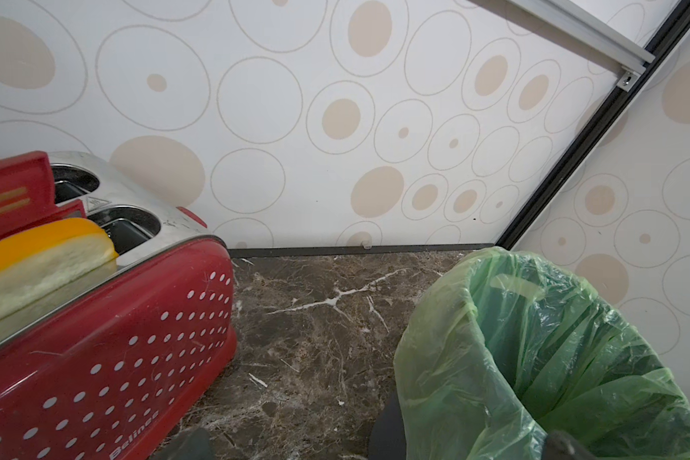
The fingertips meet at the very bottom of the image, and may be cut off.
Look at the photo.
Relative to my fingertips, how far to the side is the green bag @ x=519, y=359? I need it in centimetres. 16 centimetres to the right
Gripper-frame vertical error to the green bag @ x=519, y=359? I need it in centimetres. 17 centimetres down
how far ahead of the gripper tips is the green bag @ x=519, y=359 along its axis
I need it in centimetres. 22 centimetres
